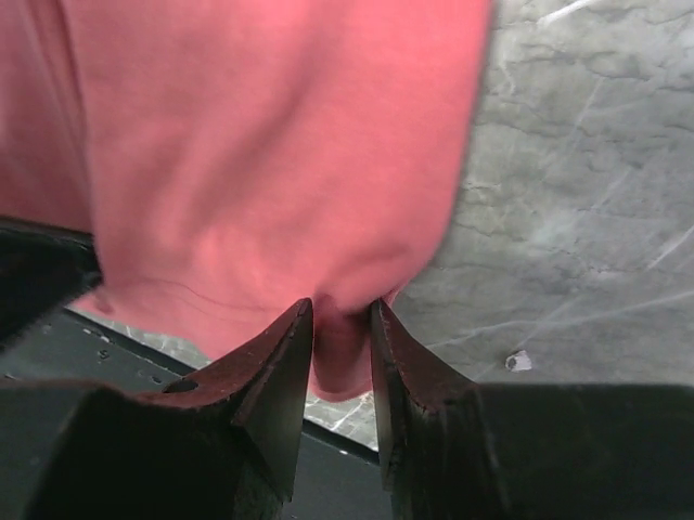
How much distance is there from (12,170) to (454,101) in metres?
0.172

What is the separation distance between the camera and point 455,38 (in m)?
0.105

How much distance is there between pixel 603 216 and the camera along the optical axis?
0.114 metres

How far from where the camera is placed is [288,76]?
4.72 inches

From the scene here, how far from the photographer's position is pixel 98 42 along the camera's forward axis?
135 millimetres

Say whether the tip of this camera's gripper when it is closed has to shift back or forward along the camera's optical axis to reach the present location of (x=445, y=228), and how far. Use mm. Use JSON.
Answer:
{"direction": "back", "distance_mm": 20}

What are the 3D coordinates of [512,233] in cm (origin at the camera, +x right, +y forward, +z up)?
(4.6, 12.4, 0.7)

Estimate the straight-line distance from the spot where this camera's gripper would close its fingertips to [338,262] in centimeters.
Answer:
1.9

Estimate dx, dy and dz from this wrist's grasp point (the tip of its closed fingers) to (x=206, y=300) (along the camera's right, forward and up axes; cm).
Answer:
(-5.4, 1.9, 0.2)

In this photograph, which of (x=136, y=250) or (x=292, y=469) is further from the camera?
(x=136, y=250)

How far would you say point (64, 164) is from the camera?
0.532 ft

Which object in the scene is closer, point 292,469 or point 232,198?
point 292,469

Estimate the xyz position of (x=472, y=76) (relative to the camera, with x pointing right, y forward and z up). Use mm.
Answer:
(30, 108, 46)

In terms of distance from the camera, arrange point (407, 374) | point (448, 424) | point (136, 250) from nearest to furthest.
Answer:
point (448, 424) < point (407, 374) < point (136, 250)

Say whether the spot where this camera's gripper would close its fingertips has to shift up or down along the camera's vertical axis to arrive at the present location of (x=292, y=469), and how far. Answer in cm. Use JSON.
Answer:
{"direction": "down", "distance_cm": 3.6}

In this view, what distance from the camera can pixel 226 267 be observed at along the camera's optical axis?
0.156 meters

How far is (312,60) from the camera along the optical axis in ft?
0.382

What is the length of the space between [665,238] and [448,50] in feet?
0.248

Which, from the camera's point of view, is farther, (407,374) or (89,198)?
(89,198)

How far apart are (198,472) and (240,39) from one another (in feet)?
0.368

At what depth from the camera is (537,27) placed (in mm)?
101

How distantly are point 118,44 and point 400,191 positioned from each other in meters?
0.101

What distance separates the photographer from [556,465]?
30 mm

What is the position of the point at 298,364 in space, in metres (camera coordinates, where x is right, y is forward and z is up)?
(-0.016, 0.116, -0.029)

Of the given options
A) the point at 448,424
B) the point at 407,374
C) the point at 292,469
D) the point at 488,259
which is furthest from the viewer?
the point at 488,259

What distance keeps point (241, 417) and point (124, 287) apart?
132mm

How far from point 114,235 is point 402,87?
0.392 ft
